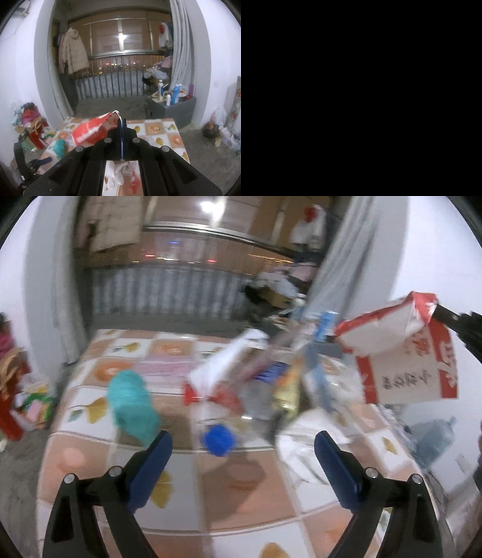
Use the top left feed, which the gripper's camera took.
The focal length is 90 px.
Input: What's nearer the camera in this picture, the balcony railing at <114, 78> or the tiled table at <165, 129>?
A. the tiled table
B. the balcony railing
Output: A
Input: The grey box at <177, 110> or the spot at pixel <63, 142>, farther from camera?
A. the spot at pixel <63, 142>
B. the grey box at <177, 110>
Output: B
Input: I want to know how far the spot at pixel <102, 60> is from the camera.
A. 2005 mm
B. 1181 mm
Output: A
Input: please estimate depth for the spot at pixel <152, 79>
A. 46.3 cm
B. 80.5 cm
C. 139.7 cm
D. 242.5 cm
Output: C
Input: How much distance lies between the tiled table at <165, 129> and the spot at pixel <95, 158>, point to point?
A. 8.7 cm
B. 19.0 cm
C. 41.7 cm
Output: C
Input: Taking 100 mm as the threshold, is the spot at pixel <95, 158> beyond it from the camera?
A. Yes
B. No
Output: B
